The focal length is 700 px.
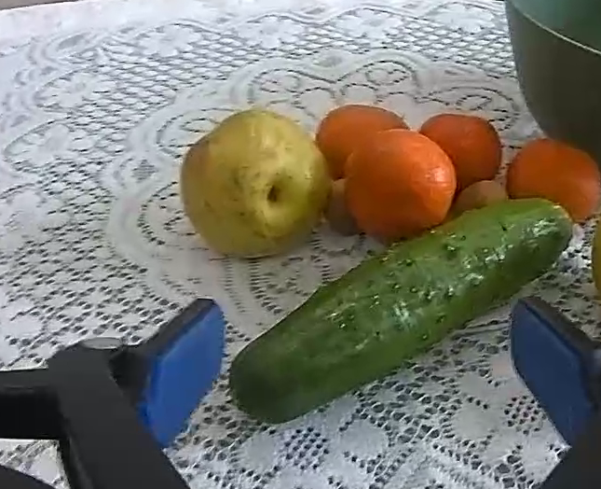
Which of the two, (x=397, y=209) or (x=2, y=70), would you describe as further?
(x=2, y=70)

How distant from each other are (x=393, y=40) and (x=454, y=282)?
0.28 m

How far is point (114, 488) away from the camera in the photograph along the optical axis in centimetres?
7.1

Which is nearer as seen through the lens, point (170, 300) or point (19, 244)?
point (170, 300)

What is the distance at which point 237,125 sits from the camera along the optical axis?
0.29m

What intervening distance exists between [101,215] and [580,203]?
0.767 ft

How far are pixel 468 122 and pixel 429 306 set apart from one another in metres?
0.12

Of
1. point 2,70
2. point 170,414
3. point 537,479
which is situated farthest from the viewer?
point 2,70

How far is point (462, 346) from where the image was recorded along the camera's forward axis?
10.56 inches

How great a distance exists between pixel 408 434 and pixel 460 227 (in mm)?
82

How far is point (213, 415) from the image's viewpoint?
9.86 inches

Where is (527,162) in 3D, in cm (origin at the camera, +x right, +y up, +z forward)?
(10.5, 3.6, 30.8)

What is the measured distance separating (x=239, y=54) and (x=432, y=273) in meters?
0.28

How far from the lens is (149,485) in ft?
0.23

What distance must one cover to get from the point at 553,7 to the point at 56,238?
31.9 centimetres

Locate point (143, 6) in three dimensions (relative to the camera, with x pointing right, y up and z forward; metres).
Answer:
(-0.138, 0.199, 0.561)

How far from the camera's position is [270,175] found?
275 mm

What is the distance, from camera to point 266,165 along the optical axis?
275mm

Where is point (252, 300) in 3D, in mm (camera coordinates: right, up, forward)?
(-21, -24, 297)

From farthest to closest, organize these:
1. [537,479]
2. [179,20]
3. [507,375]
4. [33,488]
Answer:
1. [179,20]
2. [507,375]
3. [537,479]
4. [33,488]

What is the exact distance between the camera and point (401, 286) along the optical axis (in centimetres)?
24.5

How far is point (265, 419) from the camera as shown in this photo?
0.23 metres

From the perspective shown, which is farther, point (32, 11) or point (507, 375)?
point (32, 11)
